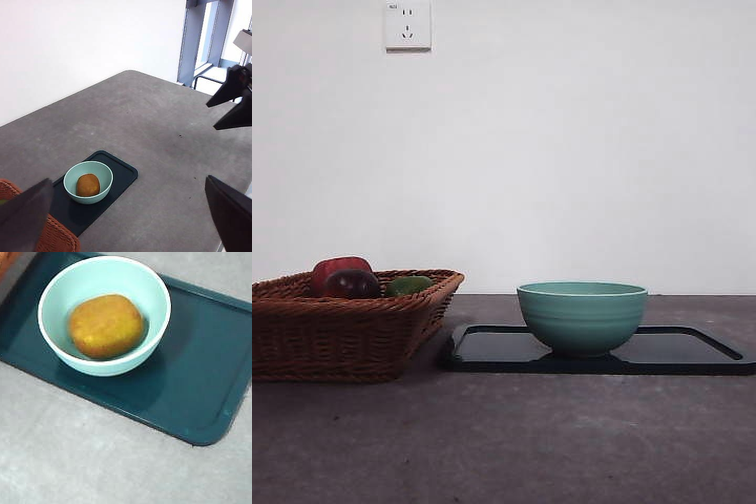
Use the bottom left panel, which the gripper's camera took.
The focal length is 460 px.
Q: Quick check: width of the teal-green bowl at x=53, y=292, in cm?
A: about 12.2 cm
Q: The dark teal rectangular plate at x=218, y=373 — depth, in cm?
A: about 43.9 cm
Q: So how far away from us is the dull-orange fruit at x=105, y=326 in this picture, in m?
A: about 0.417 m
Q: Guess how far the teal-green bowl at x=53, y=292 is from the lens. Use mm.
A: about 435 mm
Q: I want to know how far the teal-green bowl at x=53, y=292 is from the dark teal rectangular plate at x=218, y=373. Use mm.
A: about 175 mm
